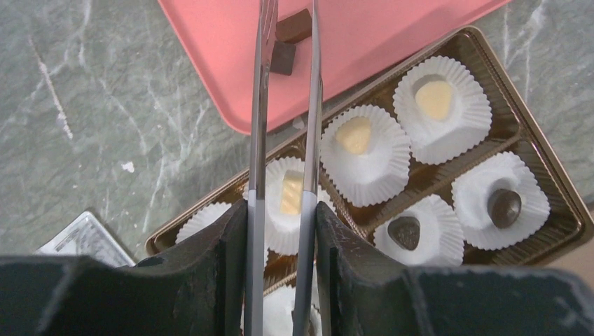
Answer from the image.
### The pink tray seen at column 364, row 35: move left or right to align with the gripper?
Left.

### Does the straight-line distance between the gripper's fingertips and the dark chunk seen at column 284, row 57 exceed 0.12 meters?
Yes.

